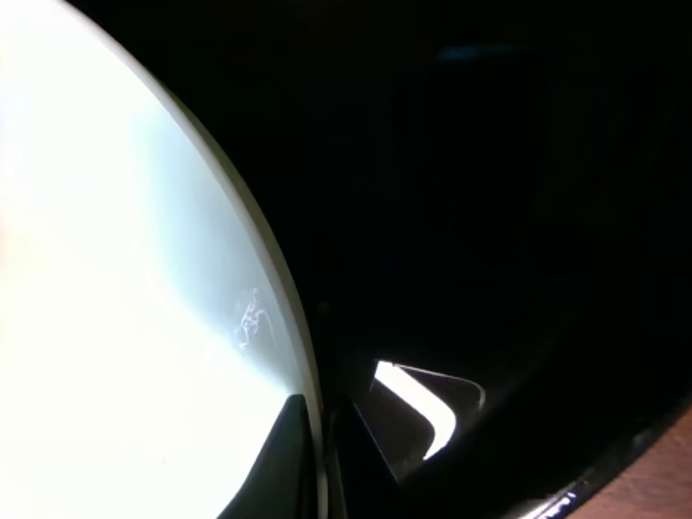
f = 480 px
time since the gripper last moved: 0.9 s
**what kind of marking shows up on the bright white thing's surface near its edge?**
there's a small, squiggly pale mark on it.

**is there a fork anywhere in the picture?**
no, there's no fork in view.

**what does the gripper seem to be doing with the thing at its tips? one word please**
grasping

**How far into the scene is the spot at (575, 85), counting from the camera? Tell me briefly.**
About 9.3 cm.

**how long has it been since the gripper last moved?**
0.9 seconds

**Estimate the camera's range to the pale plate at (63, 317). Tell me briefly.**
Roughly 12.6 cm.

